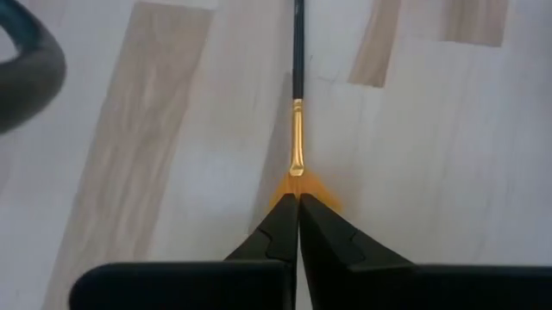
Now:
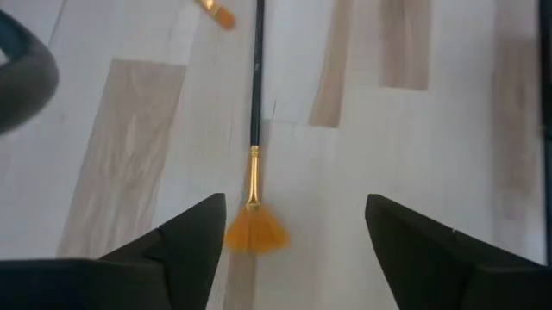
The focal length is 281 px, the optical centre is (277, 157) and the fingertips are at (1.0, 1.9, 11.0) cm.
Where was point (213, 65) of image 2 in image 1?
[245, 9]
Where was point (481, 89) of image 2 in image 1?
out of view
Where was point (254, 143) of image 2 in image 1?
[298, 96]
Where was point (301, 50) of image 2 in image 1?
out of view
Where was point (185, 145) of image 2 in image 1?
[208, 100]
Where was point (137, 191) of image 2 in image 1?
[154, 146]
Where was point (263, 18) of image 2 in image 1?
out of view
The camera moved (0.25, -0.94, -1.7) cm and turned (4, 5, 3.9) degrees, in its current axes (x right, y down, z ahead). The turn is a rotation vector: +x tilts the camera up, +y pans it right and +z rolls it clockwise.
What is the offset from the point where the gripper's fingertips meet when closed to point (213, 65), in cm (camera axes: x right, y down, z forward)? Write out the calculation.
In image 1: (245, 9)
Lens distortion: small
With the camera's turn undone = (245, 9) rotated by (-4, -5, -3.9) degrees = (212, 34)
Parallax in y = 34 - 65 = -31 px
Pixels from centre = 34 - 157 = -123 px
Depth = (focal length * move down - pixels from centre * move ahead) / parallax = (281 * (-0.94) - (-123) * (-1.7)) / (-31) = (-264.14 - 209.1) / (-31) = -473.24 / (-31) = 15.3 cm
Right of the camera = (x - centre x) * depth / focal length = (213 - 277) * 15.3 / 281 = -3.5 cm
Down from the camera = (y - centre y) * depth / focal length = (65 - 157) * 15.3 / 281 = -5.0 cm
From the fingertips = (right, down, depth) - fingertips = (-3.5, -5.0, 15.3) - (1.0, 1.9, 11.0) = (-4.5, -6.9, 4.3) cm
Would the fingertips close on that exact spot? no
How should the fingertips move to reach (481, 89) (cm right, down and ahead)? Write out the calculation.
In image 1: out of view, so can't triangulate
Depth ~ 14.6 cm
Right of the camera ~ 10.8 cm
Down from the camera ~ -3.6 cm
From the fingertips = (right, down, depth) - fingertips = (10.8, -3.6, 14.6) - (1.0, 1.9, 11.0) = (9.8, -5.5, 3.6) cm
Would the fingertips close on that exact spot? no
